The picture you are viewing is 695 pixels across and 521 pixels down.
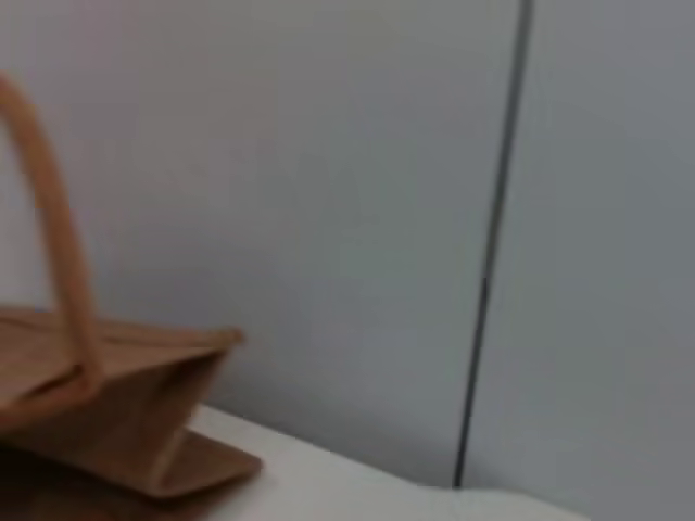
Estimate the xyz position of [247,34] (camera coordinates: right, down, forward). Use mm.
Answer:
(-58, -123, 356)

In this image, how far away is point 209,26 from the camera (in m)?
0.37

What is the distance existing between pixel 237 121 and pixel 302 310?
116 mm

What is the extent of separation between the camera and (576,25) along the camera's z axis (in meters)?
0.28

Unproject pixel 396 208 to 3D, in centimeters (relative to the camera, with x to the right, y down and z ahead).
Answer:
(2.2, -2.8, 34.5)

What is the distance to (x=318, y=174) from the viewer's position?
360 millimetres

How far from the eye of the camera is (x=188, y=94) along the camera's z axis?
38.7 centimetres

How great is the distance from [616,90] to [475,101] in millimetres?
61

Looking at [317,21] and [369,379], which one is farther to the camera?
[369,379]

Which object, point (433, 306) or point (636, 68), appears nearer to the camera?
point (636, 68)

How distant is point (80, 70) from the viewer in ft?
1.37

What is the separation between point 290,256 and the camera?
38.4 cm

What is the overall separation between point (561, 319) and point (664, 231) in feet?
0.21

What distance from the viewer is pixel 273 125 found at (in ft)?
1.20

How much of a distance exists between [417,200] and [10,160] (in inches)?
13.00

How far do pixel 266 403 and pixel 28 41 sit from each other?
0.920 ft

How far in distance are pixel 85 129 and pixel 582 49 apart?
1.016ft

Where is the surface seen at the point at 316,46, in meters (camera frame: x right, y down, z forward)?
(-0.020, -0.111, 0.339)

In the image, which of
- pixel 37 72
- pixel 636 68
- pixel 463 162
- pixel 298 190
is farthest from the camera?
pixel 37 72

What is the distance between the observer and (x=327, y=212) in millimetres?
364

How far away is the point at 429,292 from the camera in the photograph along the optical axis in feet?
1.15

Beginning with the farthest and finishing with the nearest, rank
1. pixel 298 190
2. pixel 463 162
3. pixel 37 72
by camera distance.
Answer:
pixel 37 72 > pixel 298 190 > pixel 463 162
